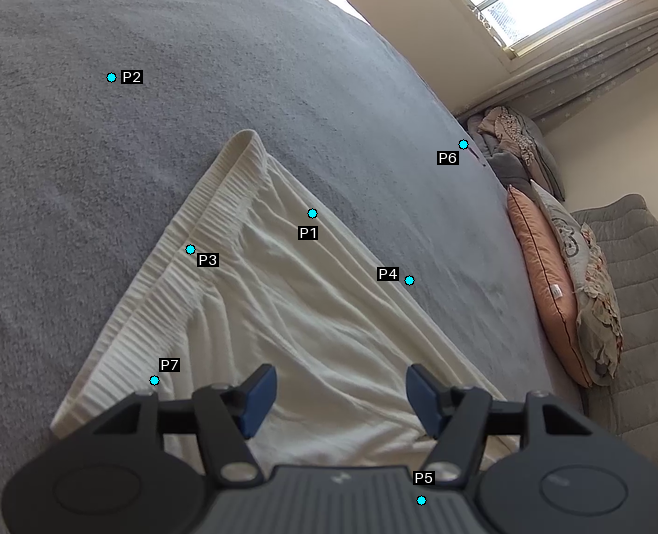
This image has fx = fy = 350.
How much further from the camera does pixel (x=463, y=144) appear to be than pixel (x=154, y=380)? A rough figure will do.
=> ~0.92 m
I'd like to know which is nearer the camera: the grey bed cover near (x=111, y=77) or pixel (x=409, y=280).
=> The grey bed cover near (x=111, y=77)
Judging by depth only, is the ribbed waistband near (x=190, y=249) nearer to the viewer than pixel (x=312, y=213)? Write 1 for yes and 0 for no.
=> 1
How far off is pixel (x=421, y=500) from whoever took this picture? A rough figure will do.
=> ~0.05 m
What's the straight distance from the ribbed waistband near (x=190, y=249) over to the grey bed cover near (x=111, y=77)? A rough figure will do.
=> ~0.15 m
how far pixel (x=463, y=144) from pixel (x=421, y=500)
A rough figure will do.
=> ~1.18 m
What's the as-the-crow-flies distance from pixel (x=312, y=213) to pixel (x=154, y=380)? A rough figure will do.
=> ~0.18 m
